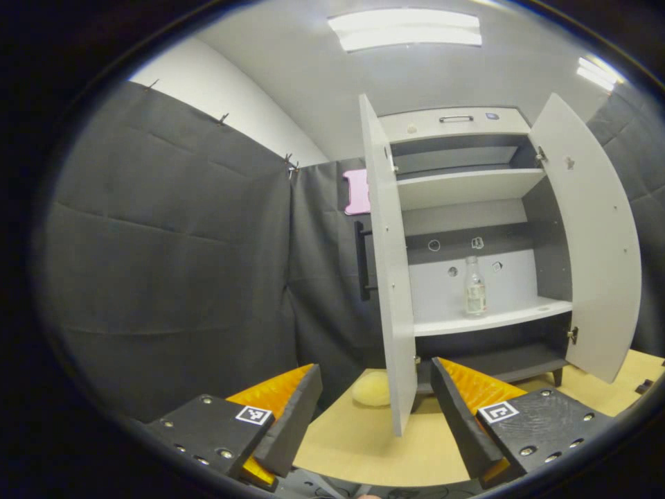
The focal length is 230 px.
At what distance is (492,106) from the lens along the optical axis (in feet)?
1.577

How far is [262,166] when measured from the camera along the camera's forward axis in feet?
4.022

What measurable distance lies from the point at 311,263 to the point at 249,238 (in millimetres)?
360

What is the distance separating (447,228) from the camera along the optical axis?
2.561 ft

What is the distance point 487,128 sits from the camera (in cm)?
49.0

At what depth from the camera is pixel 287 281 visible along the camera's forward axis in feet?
3.991

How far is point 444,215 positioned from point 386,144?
0.416 meters

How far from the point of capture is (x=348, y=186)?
1.258 m

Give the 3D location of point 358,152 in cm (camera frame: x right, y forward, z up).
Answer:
(32.5, 296.2, 162.7)

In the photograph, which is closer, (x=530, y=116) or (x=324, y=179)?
(x=530, y=116)

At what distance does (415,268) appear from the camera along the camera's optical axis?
817 mm

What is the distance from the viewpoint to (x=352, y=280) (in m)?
1.082

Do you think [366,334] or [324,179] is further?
[324,179]

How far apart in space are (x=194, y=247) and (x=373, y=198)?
765 mm

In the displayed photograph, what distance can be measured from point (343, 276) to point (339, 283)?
0.049m

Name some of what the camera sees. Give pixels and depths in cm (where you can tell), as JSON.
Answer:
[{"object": "wooden table", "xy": [360, 443]}, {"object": "bottle", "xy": [475, 285], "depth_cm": 53.7}, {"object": "pale round coaster", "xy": [372, 388], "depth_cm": 62.2}]

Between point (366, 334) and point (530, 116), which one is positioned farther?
point (366, 334)

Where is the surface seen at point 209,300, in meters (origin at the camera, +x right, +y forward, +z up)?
(-0.503, 0.772, -0.222)
